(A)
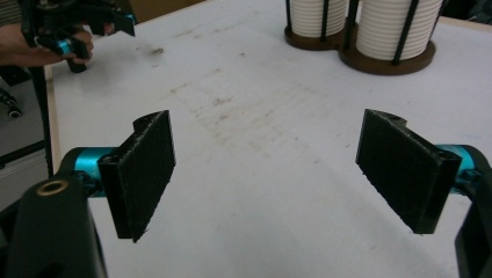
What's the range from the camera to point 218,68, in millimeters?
355
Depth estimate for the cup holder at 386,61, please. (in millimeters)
283
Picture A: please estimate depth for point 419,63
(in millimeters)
275
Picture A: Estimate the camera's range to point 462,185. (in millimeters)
74
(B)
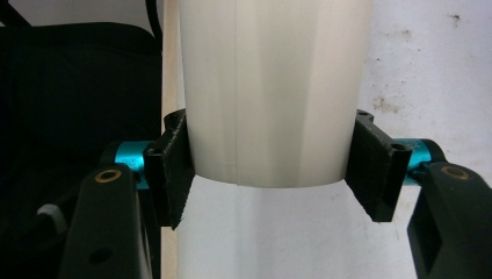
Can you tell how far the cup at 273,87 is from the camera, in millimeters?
71
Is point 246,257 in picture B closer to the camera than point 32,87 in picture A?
yes
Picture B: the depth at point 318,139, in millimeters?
76
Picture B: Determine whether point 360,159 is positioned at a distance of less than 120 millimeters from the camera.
yes
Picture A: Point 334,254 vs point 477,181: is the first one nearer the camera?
no
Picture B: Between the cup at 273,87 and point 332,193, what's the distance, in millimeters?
151
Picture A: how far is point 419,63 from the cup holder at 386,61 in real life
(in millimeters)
34
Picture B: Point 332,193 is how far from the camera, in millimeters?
197
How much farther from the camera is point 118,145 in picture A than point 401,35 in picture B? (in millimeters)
37
